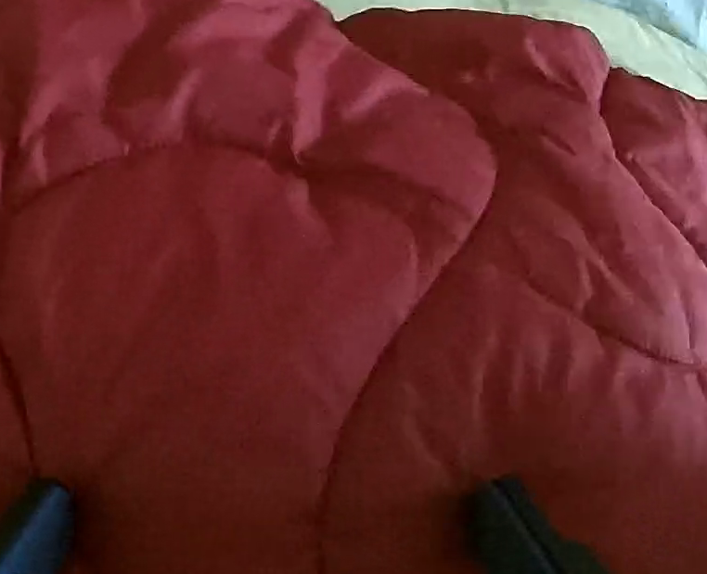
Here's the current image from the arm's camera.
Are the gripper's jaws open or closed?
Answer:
Open, spread apart
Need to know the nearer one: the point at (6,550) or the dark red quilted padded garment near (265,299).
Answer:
Weighing the point at (6,550) against the dark red quilted padded garment near (265,299) for camera distance, the nearer is the point at (6,550).
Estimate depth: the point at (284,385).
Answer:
As far as I can tell, the point at (284,385) is 4.6 inches from the camera.
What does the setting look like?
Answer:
It looks like the top of a bed with soft bedding.
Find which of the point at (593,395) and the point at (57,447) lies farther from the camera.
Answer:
Of the two, the point at (593,395) and the point at (57,447), the farther is the point at (593,395).
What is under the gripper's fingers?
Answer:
A red quilted cover is under the gripper's fingers.
